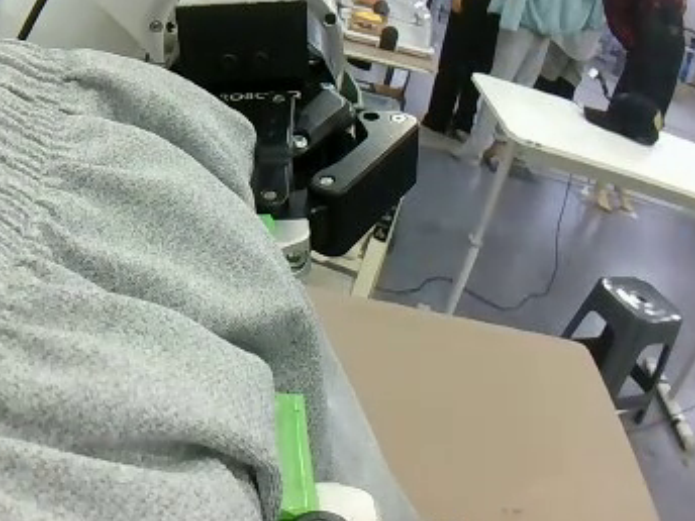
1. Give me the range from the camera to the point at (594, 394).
83.9 cm.
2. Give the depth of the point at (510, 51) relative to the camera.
379.6 cm.
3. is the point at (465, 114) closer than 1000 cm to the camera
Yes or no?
Yes.
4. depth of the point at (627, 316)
216.9 cm.
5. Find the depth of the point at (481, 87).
210.7 cm.
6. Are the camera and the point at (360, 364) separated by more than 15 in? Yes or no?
Yes.
